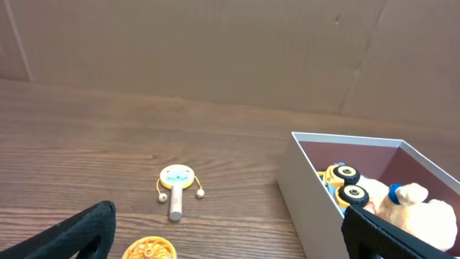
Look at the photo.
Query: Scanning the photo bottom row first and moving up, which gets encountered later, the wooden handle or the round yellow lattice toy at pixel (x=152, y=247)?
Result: the wooden handle
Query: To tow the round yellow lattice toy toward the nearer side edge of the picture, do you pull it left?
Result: yes
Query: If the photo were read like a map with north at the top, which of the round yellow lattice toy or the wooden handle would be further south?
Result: the round yellow lattice toy
